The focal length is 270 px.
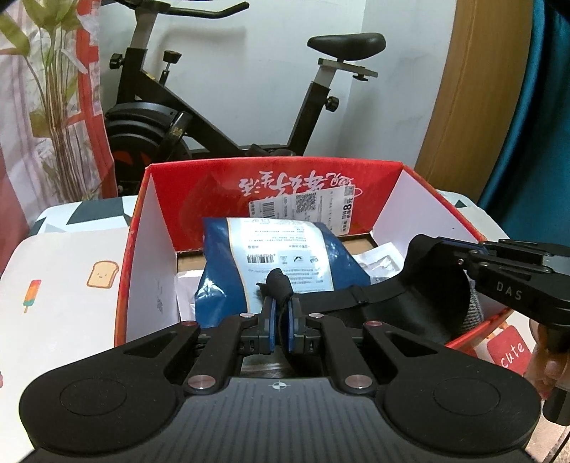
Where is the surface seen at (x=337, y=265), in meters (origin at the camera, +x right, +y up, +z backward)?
(0.051, -0.023, -0.238)

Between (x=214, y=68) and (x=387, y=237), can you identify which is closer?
(x=387, y=237)

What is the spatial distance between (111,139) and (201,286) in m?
0.765

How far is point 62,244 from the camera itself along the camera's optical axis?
0.298 m

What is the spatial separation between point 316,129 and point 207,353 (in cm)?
119.8

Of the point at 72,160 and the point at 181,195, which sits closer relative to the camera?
the point at 181,195

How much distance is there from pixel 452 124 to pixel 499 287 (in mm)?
611

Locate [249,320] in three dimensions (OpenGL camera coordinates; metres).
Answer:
(-0.012, -0.032, -0.100)

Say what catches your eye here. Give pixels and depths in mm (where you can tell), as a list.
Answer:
- blue soft parcel (271, 263)
- red cardboard box (360, 185): 311 mm
- white cartoon-print cloth (64, 285): 249 mm
- exercise bike (199, 126): 753 mm

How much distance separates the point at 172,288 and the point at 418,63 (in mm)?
851

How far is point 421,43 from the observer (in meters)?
0.550

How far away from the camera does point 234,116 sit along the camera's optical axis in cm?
100.0

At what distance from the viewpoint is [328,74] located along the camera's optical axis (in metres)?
0.710

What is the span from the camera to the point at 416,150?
0.678 meters

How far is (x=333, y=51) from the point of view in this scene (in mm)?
644

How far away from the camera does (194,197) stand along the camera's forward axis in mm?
261

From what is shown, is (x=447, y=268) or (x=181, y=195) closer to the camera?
(x=447, y=268)

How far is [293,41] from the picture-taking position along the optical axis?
0.835m
